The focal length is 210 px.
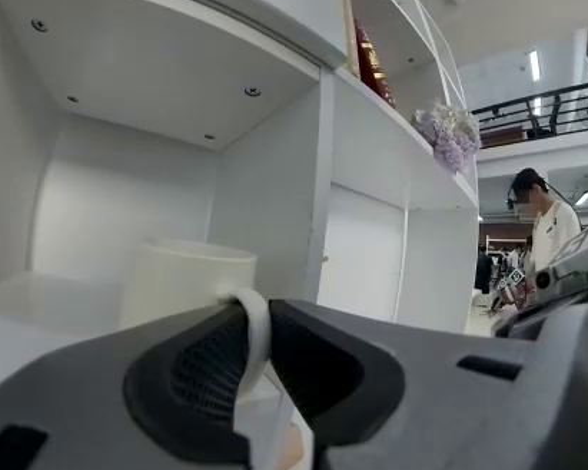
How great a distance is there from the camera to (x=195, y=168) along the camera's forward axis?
0.301 m

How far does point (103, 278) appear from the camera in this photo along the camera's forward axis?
0.768 ft

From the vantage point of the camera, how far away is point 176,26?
0.083 m

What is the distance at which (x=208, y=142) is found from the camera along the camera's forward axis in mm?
281

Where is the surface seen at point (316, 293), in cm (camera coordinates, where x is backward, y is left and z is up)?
(-14.7, -1.6, -3.9)

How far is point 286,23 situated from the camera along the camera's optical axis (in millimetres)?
104

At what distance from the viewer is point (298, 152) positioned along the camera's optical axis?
15.8 centimetres

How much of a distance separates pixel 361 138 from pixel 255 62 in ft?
0.599

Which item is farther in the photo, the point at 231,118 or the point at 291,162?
the point at 231,118

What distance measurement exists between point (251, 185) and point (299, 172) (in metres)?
0.077

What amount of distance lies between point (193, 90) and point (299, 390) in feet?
0.756

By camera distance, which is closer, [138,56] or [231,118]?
[138,56]

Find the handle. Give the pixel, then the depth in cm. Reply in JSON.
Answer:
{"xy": [251, 330], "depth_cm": 10.3}

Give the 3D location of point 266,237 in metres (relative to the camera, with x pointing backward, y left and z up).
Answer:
(-0.181, 0.022, -0.002)

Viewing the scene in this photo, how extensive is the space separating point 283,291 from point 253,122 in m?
0.178

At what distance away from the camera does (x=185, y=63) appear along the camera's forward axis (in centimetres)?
11.8

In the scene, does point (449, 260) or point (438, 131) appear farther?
point (449, 260)

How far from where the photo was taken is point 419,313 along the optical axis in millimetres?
714
